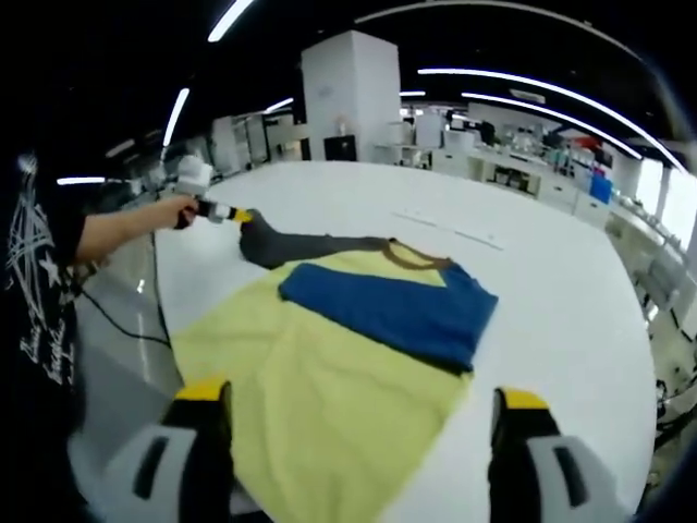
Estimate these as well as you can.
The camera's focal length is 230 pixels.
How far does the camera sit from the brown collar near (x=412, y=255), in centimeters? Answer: 40.8 cm
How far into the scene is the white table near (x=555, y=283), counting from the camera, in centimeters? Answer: 31.8 cm
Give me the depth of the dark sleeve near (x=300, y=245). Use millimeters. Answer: 469 mm
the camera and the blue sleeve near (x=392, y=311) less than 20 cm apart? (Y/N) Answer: N
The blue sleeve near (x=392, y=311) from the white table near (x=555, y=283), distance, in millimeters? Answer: 333 mm
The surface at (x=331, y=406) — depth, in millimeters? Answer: 208 mm
